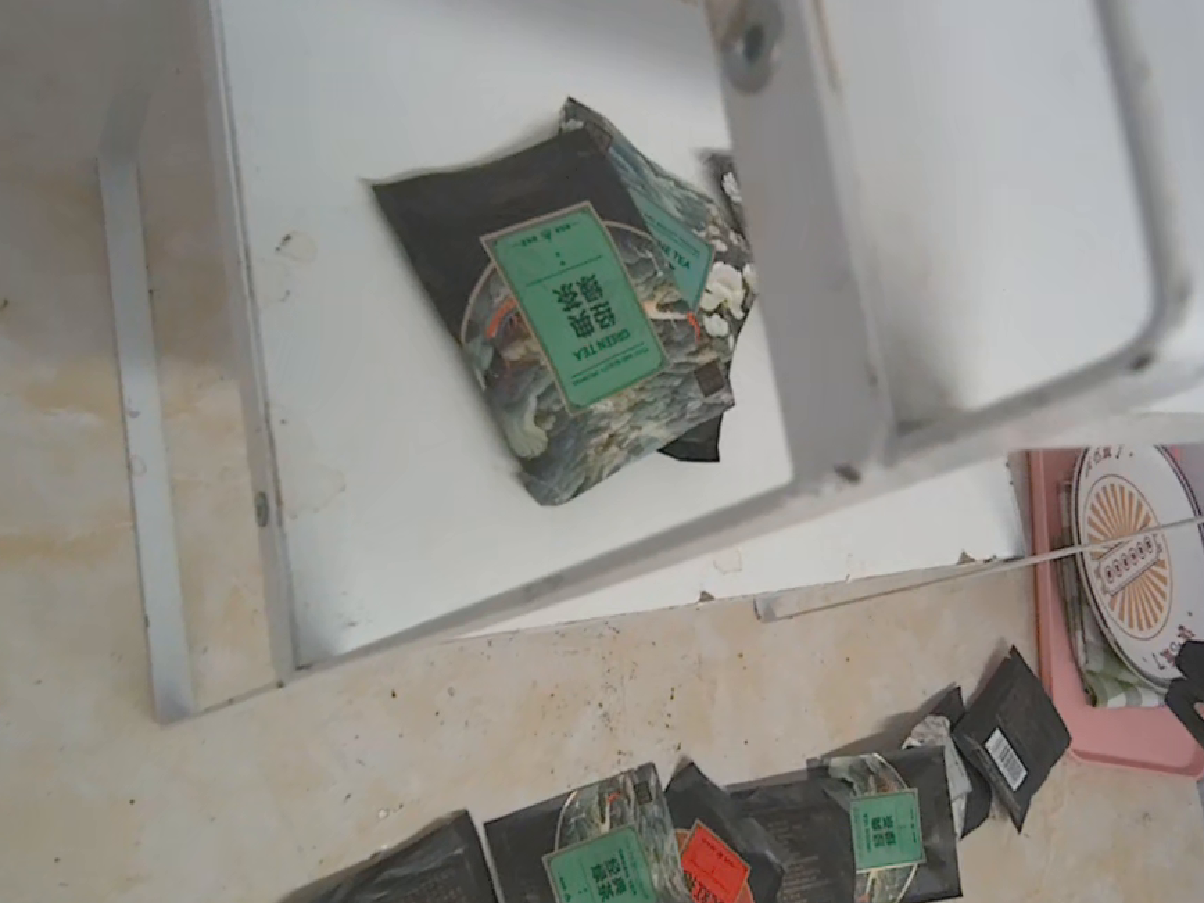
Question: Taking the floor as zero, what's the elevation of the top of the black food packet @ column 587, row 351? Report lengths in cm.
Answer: 17.2 centimeters

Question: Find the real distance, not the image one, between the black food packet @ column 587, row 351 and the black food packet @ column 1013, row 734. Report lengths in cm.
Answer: 44.6 centimeters

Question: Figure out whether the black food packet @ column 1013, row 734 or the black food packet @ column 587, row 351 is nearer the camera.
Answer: the black food packet @ column 587, row 351

